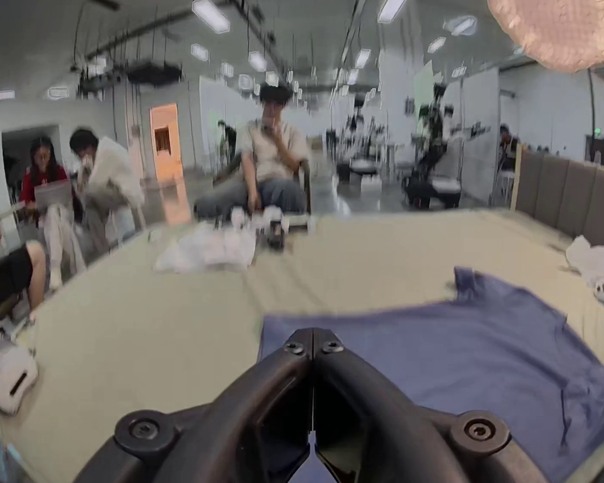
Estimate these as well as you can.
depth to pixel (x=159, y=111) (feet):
19.2
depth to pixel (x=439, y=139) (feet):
7.6
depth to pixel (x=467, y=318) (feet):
1.4
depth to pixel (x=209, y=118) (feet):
21.4
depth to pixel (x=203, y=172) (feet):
21.2
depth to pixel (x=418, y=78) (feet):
11.2
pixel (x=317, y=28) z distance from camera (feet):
17.2
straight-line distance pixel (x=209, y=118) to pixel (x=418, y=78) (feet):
19.6
